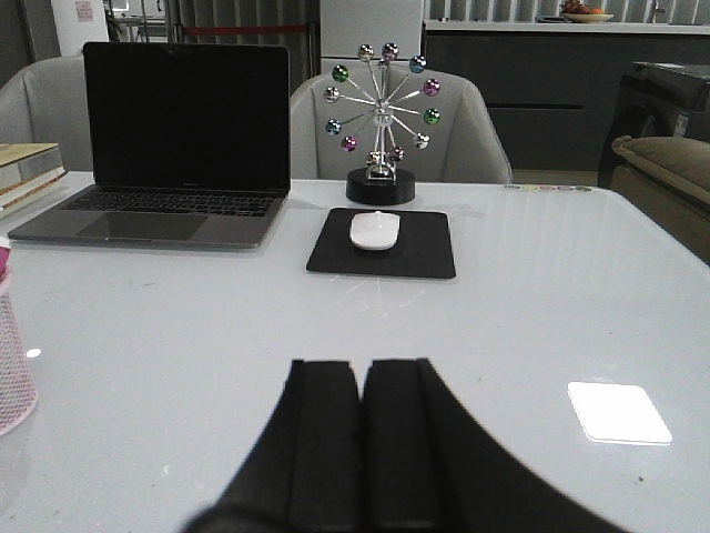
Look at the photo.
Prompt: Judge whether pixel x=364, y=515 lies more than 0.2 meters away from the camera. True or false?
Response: false

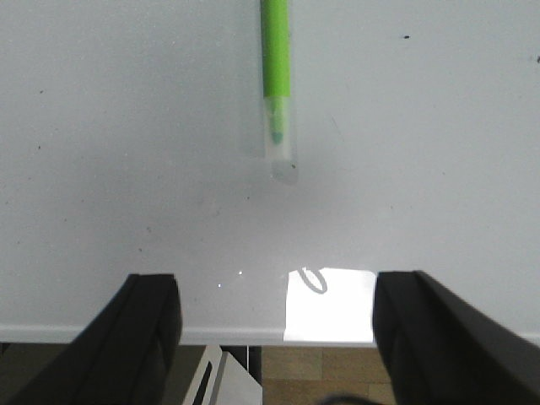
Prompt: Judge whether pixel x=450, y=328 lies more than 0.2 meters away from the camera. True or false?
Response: false

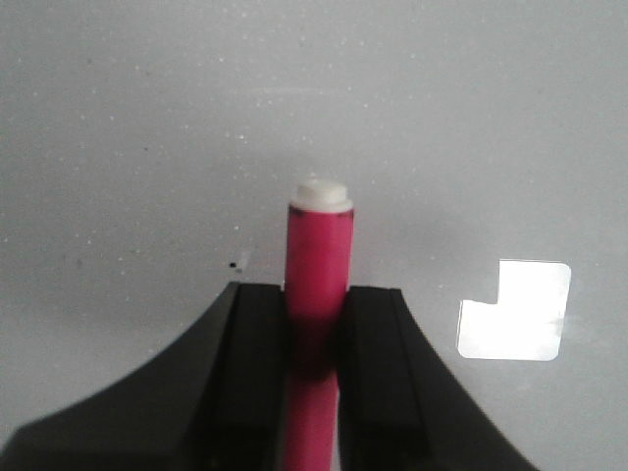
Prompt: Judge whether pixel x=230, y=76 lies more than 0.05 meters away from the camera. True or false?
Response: true

